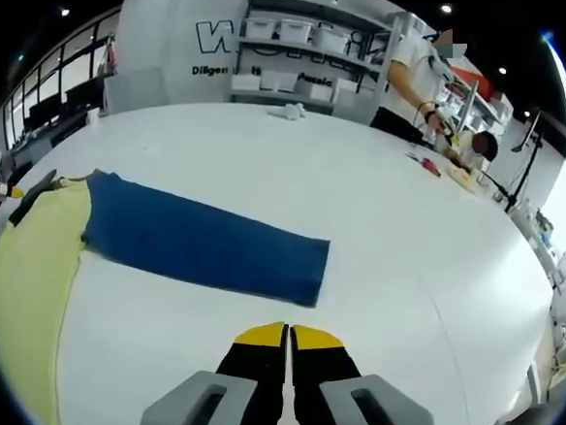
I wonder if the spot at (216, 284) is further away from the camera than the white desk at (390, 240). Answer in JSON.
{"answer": false}
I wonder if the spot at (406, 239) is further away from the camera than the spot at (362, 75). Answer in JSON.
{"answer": false}
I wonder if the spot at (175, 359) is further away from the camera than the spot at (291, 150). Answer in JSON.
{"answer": false}
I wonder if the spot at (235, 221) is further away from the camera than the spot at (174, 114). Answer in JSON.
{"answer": false}
